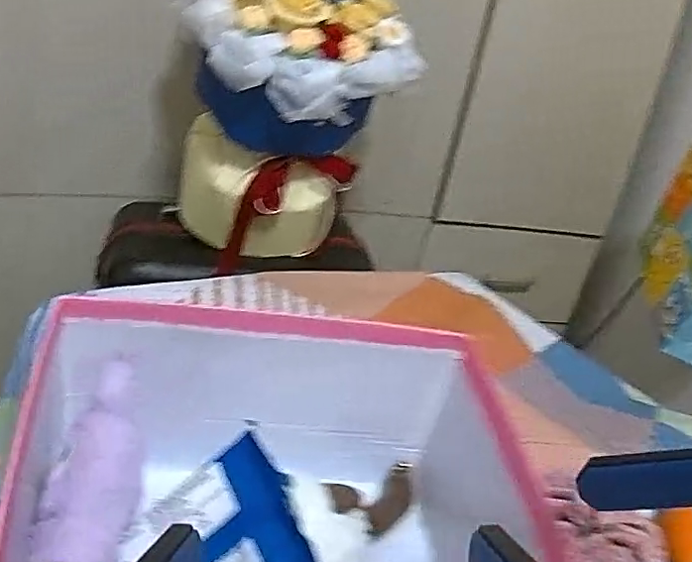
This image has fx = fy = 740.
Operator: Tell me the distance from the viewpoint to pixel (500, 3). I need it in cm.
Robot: 101.1
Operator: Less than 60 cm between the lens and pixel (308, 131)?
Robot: Nope
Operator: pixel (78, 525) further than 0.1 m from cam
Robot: Yep
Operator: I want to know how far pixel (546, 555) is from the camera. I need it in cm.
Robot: 26.6
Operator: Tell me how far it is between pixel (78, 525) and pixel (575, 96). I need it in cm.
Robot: 105.9
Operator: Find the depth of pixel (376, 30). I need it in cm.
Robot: 75.5
